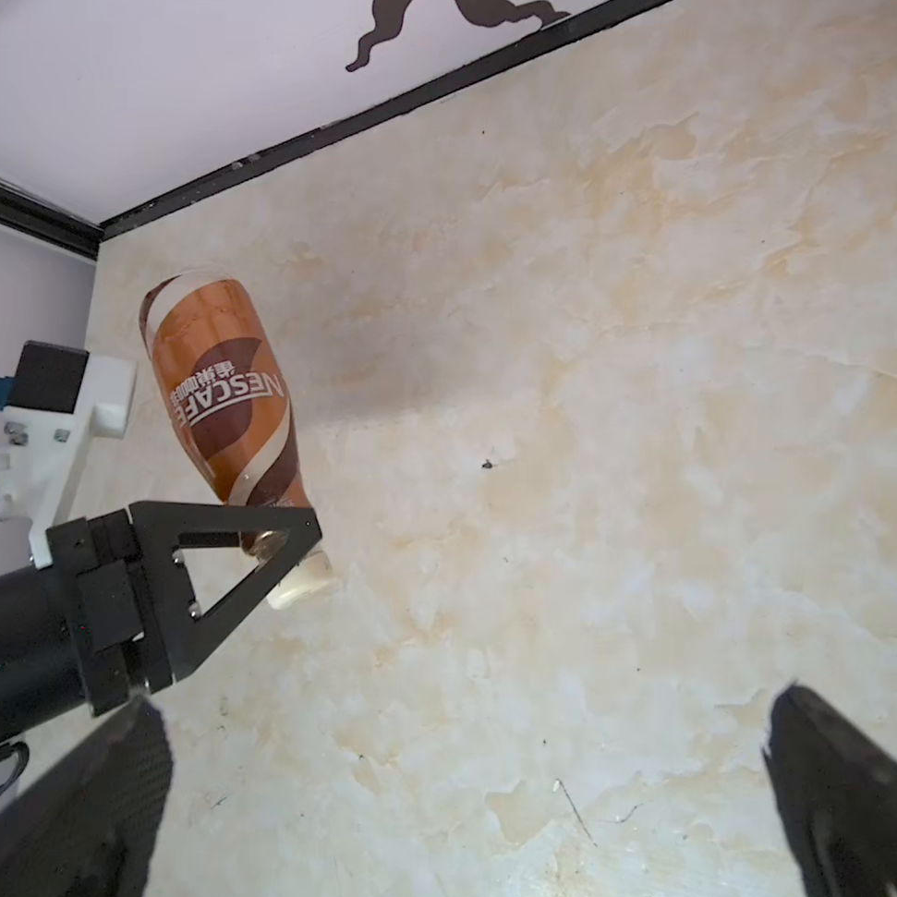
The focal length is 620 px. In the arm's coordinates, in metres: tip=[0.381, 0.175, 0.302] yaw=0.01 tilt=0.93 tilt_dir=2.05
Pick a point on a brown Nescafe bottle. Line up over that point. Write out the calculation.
Brown Nescafe bottle: pixel (220, 392)
Where the gripper would land: (745, 631)
Gap right in the image ≈ -0.195 m
Gap up in the image ≈ 0.107 m
Image right, in the arm's axes = (cos(yaw), sin(yaw)) = (cos(0.01), sin(0.01)) = (1.000, 0.010)
Image up, in the arm's axes = (-sin(yaw), cos(yaw)) = (-0.010, 1.000)
Move = gap right × image right + gap up × image up = -0.195 × (1.000, 0.010) + 0.107 × (-0.010, 1.000) = (-0.196, 0.105) m
Target = tip + move = (0.381, 0.175) + (-0.196, 0.105) = (0.185, 0.280) m
Length of the move = √((-0.196)² + 0.105²) = 0.222 m
Lined up before the move (within 0.02 m)? 0.222 ≥ 0.02, so no
